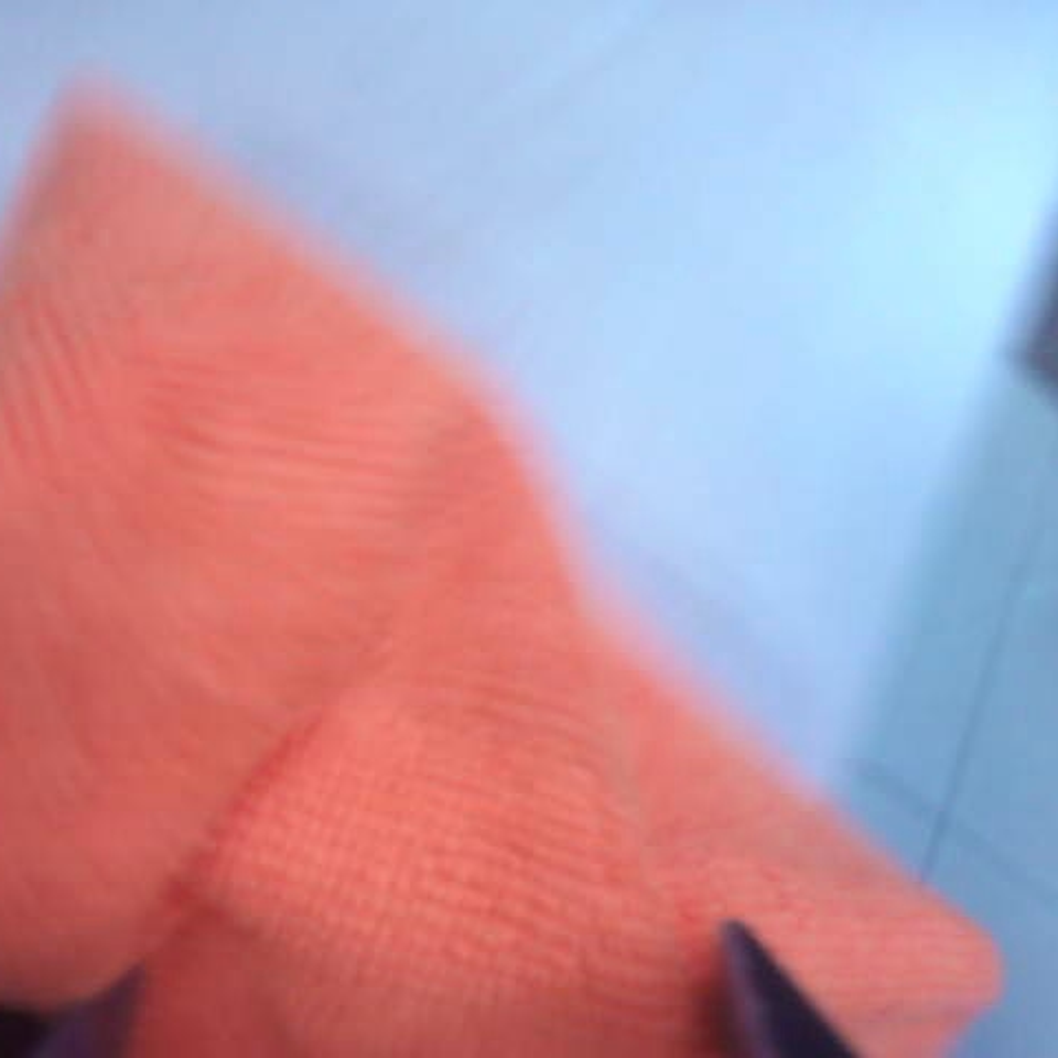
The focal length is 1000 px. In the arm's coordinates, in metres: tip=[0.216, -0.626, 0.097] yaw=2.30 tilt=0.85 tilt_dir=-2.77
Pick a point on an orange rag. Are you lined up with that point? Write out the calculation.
Orange rag: at (347, 730)
Where the gripper would land, going straight down: (413, 930)
Error right in the picture ≈ -0.006 m
Error up in the picture ≈ 0.019 m
Picture right, in the arm's axes = (cos(yaw), sin(yaw)) = (cos(2.30), sin(2.30)) = (-0.666, 0.746)
Picture up, in the arm's axes = (-sin(yaw), cos(yaw)) = (-0.746, -0.666)
Move = error right · picture right + error up · picture up = -0.006 · (-0.666, 0.746) + 0.019 · (-0.746, -0.666) = (-0.010, -0.017) m
Target = tip + move = (0.216, -0.626) + (-0.010, -0.017) = (0.206, -0.643) m
Length of the move = √((-0.010)² + (-0.017)²) = 0.01972 m
Lined up (within 0.02 m)? 0.01972 < 0.02, so yes
